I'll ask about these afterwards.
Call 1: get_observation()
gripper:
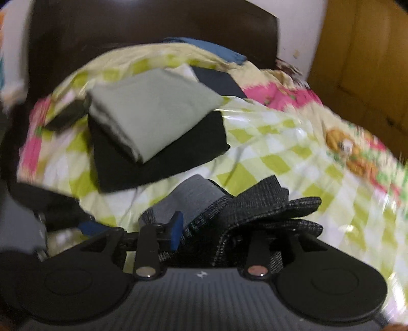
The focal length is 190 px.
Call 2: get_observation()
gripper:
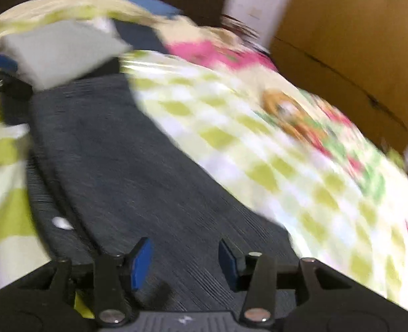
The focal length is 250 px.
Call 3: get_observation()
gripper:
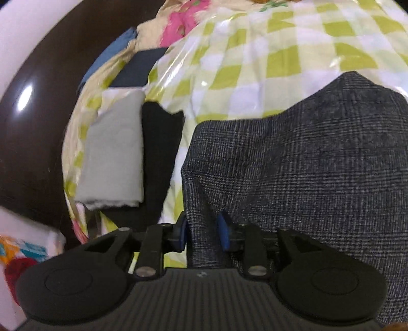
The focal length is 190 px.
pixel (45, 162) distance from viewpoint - 60.0 cm
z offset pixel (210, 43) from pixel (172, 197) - 7.6 cm
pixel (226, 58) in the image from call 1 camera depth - 71.9 cm
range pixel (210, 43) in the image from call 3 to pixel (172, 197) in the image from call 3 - 35.5 cm
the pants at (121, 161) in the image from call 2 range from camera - 24.9 cm
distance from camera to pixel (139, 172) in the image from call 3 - 28.7 cm
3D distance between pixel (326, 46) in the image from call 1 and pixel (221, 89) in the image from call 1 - 202.5 cm
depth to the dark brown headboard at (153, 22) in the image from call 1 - 61.3 cm
